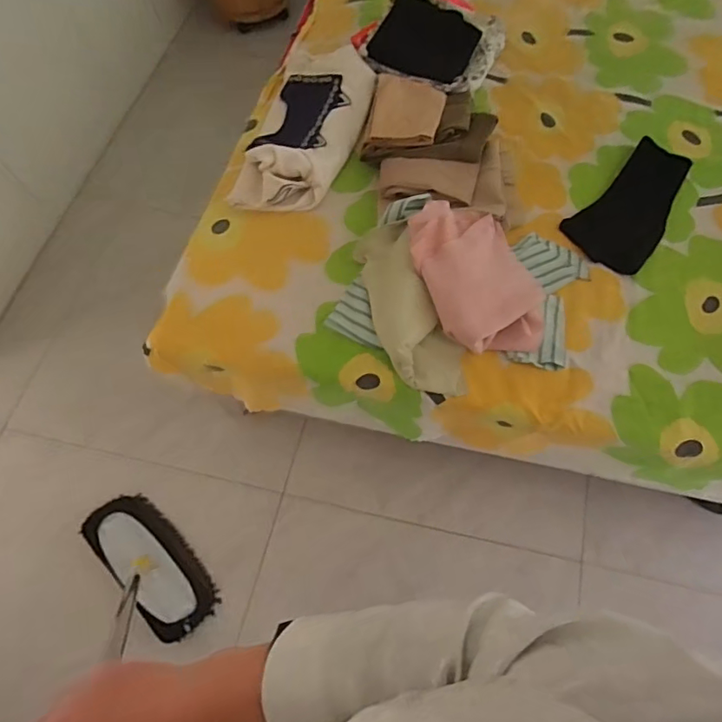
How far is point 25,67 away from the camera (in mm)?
1765

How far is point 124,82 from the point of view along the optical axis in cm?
202.1

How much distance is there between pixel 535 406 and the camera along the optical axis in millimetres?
997

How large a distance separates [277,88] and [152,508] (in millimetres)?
1129

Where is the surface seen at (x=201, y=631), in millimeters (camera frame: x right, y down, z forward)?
(-379, 655, 1364)

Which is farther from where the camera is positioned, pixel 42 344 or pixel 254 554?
pixel 42 344

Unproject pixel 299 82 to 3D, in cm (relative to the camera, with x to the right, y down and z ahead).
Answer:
(-14.7, -69.5, 132.8)

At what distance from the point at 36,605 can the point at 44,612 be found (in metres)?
0.03

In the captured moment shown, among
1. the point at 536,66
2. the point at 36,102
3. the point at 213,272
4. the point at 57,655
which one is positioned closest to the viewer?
the point at 213,272

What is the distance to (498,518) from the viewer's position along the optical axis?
1.41 metres

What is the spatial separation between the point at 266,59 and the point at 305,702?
237.7cm

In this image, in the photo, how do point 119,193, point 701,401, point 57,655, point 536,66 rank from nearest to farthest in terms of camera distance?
1. point 701,401
2. point 536,66
3. point 57,655
4. point 119,193

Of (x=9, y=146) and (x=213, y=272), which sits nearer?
(x=213, y=272)

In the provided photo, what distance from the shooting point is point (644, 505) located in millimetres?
1406

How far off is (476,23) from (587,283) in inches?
30.49

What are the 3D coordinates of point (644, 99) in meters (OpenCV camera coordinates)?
(0.780, -0.719, 1.375)

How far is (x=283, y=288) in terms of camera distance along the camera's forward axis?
1.10m

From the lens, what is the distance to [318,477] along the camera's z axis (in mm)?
1506

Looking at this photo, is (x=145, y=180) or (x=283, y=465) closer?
(x=283, y=465)

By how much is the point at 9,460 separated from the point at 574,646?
173.8cm

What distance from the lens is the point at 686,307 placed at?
3.510ft

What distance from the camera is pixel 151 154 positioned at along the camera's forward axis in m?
2.09

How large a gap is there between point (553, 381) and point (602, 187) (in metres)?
0.52
